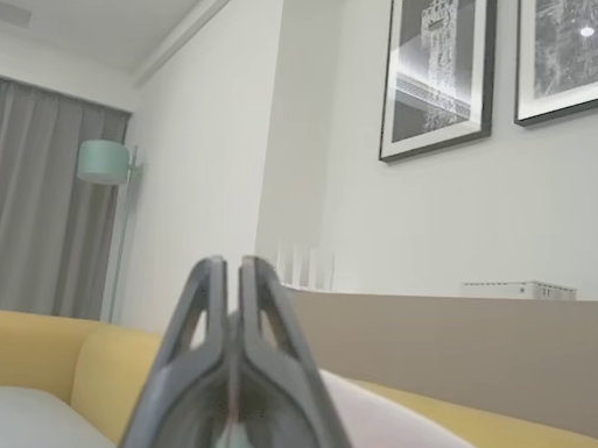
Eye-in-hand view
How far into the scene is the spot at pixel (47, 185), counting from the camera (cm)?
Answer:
342.6
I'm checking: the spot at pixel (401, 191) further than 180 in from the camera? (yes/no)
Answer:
No.
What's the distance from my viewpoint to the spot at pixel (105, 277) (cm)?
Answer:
357.0
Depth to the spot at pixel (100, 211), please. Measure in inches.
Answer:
142.1
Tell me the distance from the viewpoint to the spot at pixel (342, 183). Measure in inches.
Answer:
83.3
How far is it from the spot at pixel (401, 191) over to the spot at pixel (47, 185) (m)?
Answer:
2.472
